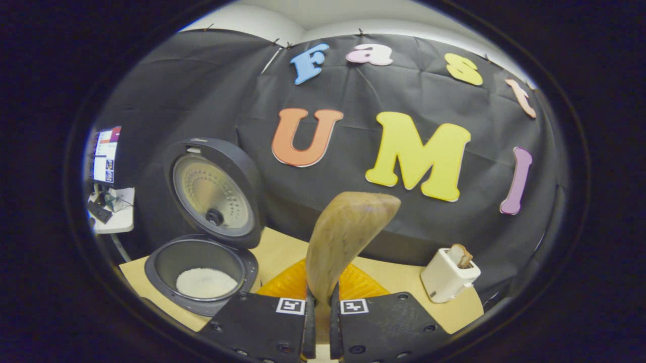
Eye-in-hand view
What's the camera's distance to point (410, 142) in inches?
19.6
I want to know how far point (374, 128) is from point (410, 142). Report lengths in inches.
6.0
Pick the nearer of point (374, 128) and point (215, 302).
point (215, 302)
Depth-wise, how much farther is point (335, 175) than point (216, 273) in inches?
14.2
Say the depth of point (418, 220). Report lengths in inches.
20.2
